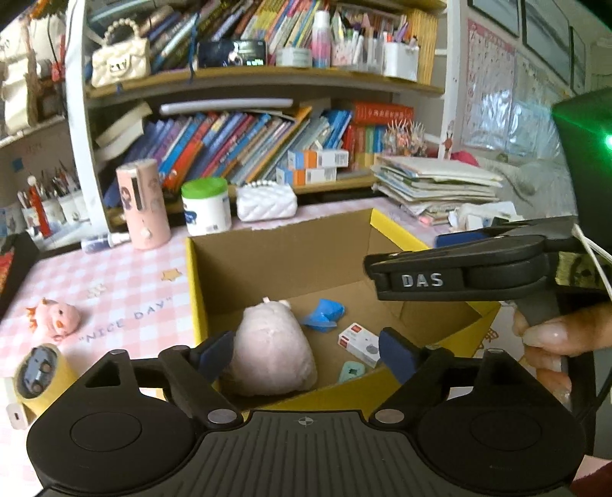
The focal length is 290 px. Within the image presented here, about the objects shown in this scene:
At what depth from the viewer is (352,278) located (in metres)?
0.41

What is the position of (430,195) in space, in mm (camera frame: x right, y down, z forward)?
(265, -147, 568)

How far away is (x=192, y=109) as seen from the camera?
0.51m

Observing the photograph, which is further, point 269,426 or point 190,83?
point 190,83

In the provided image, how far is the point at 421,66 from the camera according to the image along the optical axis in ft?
2.11

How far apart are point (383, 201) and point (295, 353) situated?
0.58 m

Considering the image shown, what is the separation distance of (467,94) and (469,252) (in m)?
1.38

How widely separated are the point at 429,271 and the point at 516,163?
1.67m

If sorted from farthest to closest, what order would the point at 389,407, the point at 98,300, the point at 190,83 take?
1. the point at 190,83
2. the point at 98,300
3. the point at 389,407

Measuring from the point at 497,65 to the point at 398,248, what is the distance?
4.915 feet

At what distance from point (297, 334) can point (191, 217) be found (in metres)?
0.36

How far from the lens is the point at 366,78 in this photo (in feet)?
1.92

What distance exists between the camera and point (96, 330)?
0.32 metres

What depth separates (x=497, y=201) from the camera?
60.2 centimetres

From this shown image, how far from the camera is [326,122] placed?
68.4 centimetres

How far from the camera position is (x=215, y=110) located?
55.4 centimetres

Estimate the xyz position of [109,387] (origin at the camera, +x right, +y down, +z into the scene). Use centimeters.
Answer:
(-5.6, 3.5, 6.2)

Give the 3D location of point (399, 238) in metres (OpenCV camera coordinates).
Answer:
(0.109, -0.030, 0.325)

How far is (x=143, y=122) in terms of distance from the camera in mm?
486

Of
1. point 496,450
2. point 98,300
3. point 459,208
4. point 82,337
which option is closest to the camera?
point 496,450

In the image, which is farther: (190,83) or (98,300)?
(190,83)

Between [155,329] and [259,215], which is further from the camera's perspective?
[259,215]

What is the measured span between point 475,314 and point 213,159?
0.62 meters
